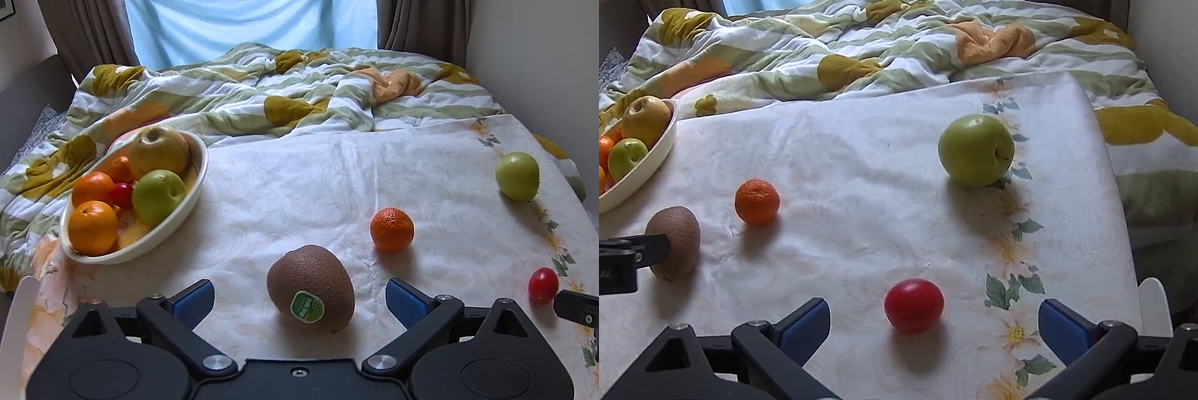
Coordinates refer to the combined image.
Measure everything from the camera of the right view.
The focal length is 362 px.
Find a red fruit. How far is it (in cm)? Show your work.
Location: (914, 305)
Endpoints: (887, 317), (941, 293)
Size in the image = sqrt((941 - 887)^2 + (317 - 293)^2) = 59 px
Actual size ≈ 3.3 cm
Depth = focal length * actual size / size in the image = 362 * 3.3 / 59 = 20.2 cm
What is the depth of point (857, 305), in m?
0.214
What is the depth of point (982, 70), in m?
0.756
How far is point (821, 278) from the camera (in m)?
0.228
